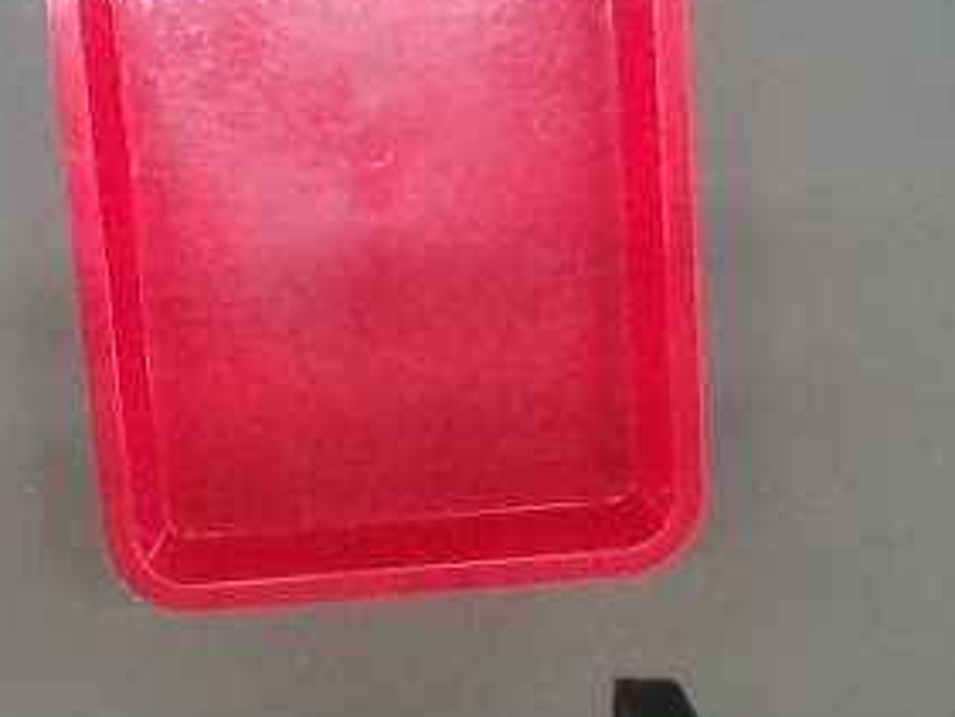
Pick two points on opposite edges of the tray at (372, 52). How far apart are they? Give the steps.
True size ≈ 26.1 cm
Edge pixels: (73, 233), (689, 181)
Apparent size = √((689 - 73)² + (233 - 181)²) = 618 px
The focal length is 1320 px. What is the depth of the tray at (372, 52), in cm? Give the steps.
Distance = focal length · true size / apparent size = 1320 · 26.1 / 618 = 55.7 cm
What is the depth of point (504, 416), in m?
0.60
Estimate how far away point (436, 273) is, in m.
0.59
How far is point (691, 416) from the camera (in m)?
0.57
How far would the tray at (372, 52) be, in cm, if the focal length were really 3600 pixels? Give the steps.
Distance = focal length · true size / apparent size = 3600 · 26.1 / 618 = 152.0 cm
